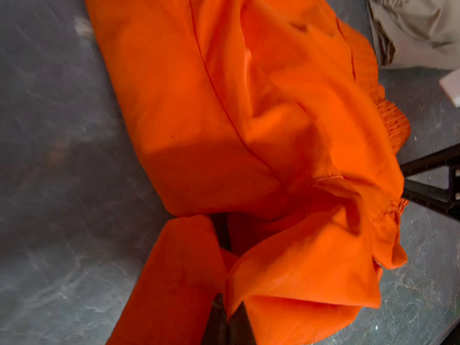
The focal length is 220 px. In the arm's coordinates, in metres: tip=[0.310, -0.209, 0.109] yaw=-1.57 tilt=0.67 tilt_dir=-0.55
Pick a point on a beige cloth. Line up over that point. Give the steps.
Beige cloth: pixel (430, 25)
Spot straight below the gripper: (180, 254)
Offset right in the image ≈ 0.341 m
Offset up in the image ≈ 0.276 m
Image right, in the arm's axes = (cos(yaw), sin(yaw)) = (cos(-1.57), sin(-1.57)) = (0.001, -1.000)
Image up, in the arm's axes = (-sin(yaw), cos(yaw)) = (1.000, 0.001)
Move = offset right × image right + offset up × image up = 0.341 × (0.001, -1.000) + 0.276 × (1.000, 0.001) = (0.276, -0.341) m
New position = tip + move = (0.310, -0.209) + (0.276, -0.341) = (0.586, -0.550) m
Length of the move = √(0.276² + (-0.341)²) = 0.439 m
Lined up before moving (within 0.02 m)? 0.439 ≥ 0.02, so no
